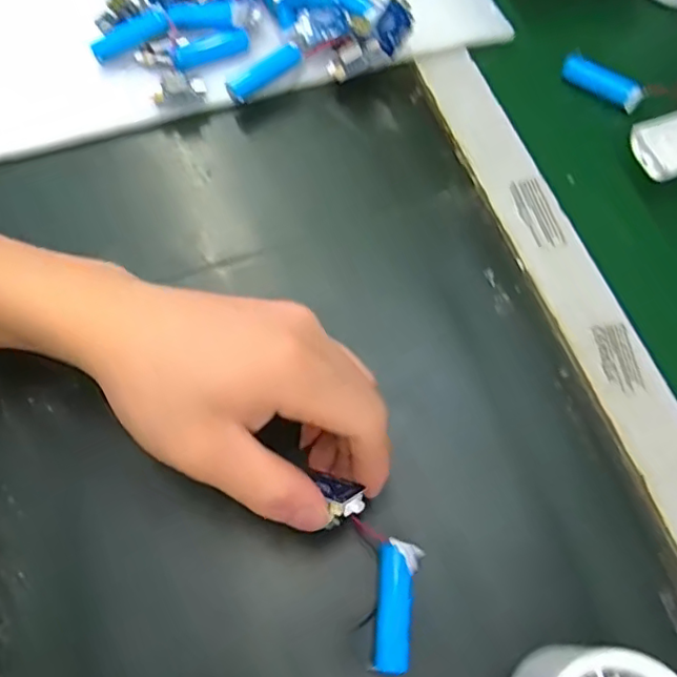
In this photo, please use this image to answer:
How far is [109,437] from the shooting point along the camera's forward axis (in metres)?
0.297

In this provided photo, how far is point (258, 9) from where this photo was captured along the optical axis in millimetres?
382

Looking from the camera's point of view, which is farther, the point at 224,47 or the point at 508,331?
the point at 224,47

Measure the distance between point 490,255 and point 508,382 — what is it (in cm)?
7.0

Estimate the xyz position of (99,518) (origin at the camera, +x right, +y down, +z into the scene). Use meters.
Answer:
(-0.113, 0.085, 0.289)

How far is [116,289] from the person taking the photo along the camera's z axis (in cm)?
23.3

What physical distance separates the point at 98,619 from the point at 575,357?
0.861ft

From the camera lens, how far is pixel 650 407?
300 millimetres

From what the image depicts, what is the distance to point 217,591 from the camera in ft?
0.993

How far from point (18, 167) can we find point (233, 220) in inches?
5.28

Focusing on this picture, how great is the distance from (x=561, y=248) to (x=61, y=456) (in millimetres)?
282

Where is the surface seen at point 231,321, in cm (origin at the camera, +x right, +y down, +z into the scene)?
(-3.9, -0.6, 22.1)

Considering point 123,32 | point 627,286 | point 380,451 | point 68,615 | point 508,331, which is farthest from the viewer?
point 627,286

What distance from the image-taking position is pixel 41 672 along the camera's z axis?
26.0 cm

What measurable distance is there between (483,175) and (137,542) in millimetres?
277

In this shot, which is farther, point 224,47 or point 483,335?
point 224,47

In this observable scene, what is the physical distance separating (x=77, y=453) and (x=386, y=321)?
0.168 metres

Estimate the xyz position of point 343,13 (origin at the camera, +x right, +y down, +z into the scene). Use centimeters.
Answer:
(0.3, -20.0, 37.4)

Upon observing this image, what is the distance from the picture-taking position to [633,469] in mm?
291

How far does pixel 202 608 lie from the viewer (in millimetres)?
297

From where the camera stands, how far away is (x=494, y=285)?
0.327 metres

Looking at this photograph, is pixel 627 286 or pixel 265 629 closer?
pixel 265 629

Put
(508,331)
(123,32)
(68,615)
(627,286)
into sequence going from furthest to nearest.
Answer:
(627,286) > (123,32) > (508,331) > (68,615)
